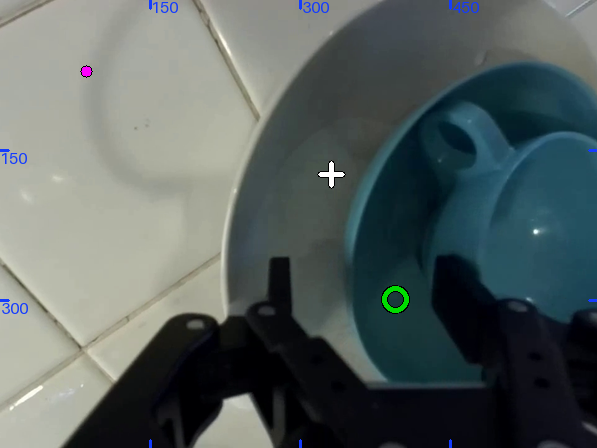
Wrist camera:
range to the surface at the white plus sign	0.199 metres.
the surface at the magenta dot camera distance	0.158 metres.
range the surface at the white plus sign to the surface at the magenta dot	0.103 metres.
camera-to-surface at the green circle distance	0.207 metres.
